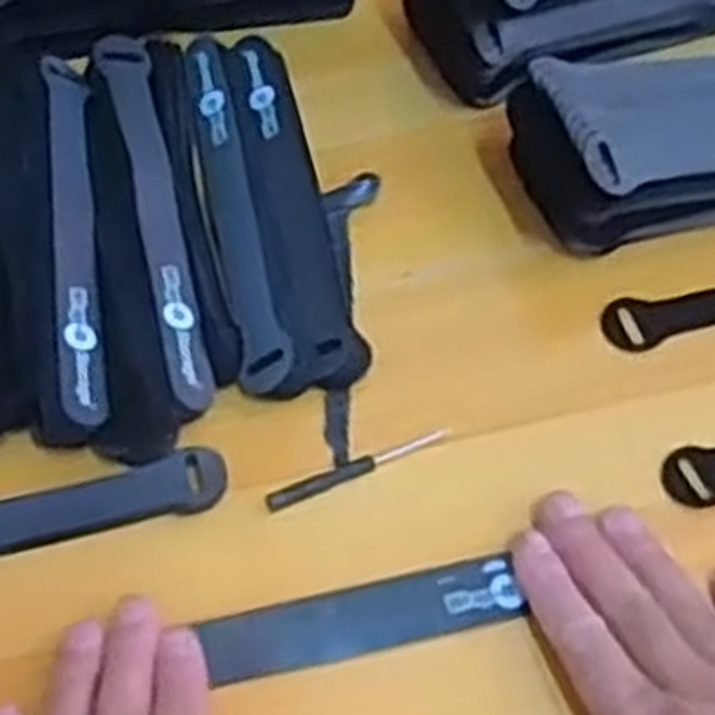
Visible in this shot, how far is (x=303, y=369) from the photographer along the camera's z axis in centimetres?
53.0

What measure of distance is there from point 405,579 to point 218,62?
27.1 cm

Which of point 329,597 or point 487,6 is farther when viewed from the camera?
point 487,6

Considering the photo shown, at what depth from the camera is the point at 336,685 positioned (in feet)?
1.592

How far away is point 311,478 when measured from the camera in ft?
1.717

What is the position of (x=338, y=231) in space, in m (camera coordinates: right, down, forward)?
(-0.009, -0.057, 0.585)

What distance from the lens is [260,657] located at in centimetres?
48.5

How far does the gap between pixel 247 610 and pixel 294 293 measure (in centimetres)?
13.6

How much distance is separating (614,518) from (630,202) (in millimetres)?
132

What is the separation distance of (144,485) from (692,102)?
0.287 metres

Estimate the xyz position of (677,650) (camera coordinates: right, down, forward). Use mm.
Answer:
(109, 100, 471)

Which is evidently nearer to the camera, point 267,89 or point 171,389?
point 171,389

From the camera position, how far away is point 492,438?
0.539 m

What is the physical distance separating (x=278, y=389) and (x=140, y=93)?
16.4 centimetres

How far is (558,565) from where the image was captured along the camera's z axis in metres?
0.497

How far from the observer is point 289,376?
527mm

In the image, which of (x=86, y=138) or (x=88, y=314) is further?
(x=86, y=138)

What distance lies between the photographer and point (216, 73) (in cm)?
61.9

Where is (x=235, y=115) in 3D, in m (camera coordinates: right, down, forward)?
(-0.057, -0.114, 0.603)

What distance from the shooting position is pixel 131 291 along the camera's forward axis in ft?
1.741

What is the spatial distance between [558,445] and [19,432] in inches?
8.61
